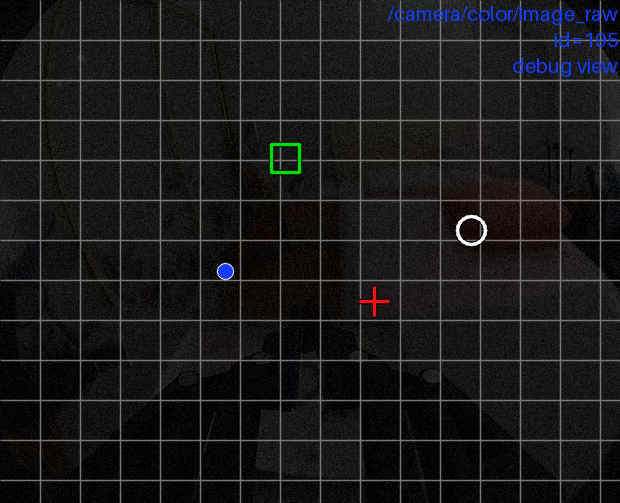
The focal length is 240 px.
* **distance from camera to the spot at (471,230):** 0.93 metres
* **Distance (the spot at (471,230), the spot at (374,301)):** 0.61 metres
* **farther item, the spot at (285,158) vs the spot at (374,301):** the spot at (285,158)
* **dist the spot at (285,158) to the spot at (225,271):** 1.11 metres
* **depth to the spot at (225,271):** 1.75 metres
